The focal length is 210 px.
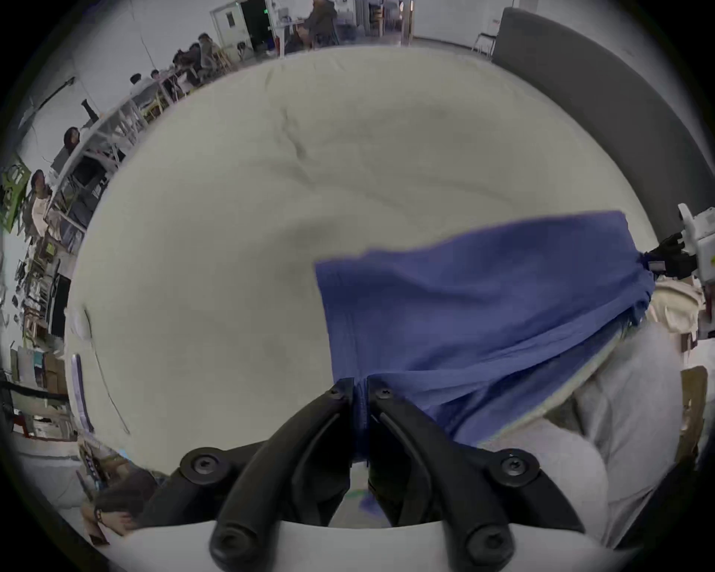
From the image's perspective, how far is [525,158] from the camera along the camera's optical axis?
246 mm

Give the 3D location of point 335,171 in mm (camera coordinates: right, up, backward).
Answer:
(-26, 137, -228)

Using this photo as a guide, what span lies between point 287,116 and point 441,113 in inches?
10.88

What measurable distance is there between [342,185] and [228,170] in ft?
0.60

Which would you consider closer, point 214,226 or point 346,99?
point 214,226

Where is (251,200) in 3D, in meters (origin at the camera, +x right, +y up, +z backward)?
(-0.127, 0.103, -0.220)

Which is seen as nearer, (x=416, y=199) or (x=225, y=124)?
(x=416, y=199)

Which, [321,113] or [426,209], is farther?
[321,113]

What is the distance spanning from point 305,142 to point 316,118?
77mm

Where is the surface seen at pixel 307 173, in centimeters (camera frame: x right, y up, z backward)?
(-6.1, 13.6, -22.9)

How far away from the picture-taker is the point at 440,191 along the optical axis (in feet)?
0.70

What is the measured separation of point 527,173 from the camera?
0.23m

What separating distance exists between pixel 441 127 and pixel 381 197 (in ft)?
0.66

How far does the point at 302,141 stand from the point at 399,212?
0.19 m

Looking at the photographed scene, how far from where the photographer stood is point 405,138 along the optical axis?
0.804 feet

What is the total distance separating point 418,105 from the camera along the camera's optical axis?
0.29 meters

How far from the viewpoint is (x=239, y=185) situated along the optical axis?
0.23 meters

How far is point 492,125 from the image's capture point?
27.6 centimetres

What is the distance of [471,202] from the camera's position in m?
0.21

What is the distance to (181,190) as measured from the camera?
0.24 meters

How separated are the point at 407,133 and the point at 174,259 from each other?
1.195ft
